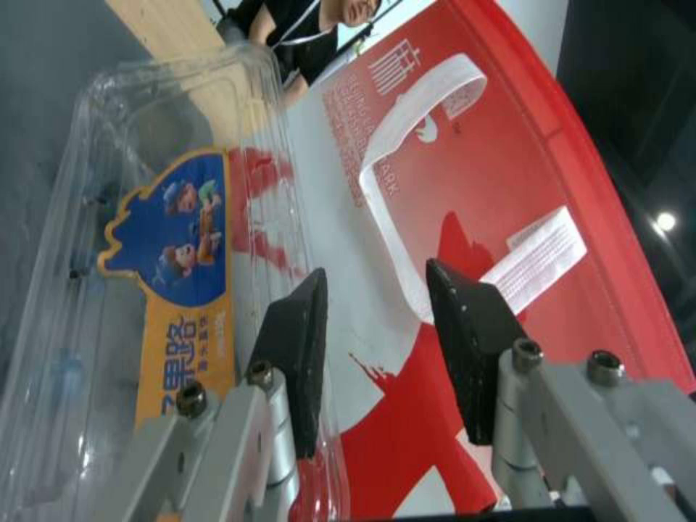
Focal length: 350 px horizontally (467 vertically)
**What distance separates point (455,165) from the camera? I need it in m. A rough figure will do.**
~0.24m.

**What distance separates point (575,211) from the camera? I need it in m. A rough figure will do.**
~0.20m.

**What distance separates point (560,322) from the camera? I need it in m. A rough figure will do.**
~0.20m.

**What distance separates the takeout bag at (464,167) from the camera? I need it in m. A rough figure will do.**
~0.24m.

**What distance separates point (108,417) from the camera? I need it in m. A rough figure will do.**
~0.18m.

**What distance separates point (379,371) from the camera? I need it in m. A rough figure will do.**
~0.25m.

